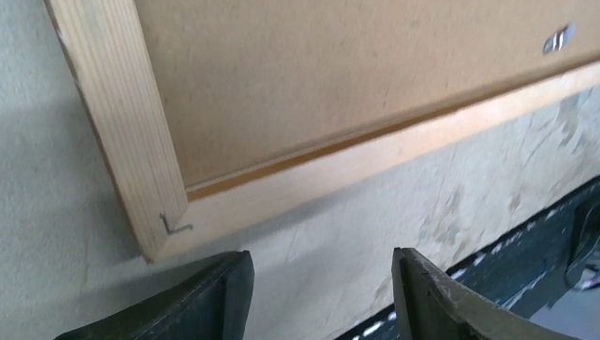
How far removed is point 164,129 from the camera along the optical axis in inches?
4.43

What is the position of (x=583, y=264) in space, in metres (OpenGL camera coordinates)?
(0.280, -0.093, -0.361)

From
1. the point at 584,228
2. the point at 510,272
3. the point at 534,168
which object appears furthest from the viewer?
the point at 584,228

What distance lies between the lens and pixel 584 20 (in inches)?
8.80

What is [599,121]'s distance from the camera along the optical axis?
28.6 cm

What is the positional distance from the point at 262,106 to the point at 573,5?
19.8cm

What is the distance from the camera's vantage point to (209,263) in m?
0.147

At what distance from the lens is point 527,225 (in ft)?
0.914

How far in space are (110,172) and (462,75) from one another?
15.1 cm

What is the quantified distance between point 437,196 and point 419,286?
4.22 inches

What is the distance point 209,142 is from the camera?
0.126 m

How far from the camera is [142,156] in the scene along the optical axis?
0.367ft

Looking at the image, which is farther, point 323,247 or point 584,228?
point 584,228

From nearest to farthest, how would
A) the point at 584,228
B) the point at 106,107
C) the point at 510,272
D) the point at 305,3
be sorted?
the point at 106,107 < the point at 305,3 < the point at 510,272 < the point at 584,228

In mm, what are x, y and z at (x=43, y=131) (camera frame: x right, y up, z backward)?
(-64, 9, -107)

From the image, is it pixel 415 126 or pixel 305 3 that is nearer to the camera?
pixel 305 3

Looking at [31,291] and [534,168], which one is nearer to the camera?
[31,291]

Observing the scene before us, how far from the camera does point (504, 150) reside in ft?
0.742

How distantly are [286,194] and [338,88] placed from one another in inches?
1.68

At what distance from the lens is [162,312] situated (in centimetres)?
8.7

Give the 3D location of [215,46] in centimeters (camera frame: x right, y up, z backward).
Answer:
(-2.3, 3.5, -11.8)

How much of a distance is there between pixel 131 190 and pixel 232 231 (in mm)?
34

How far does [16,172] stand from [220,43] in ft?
0.202
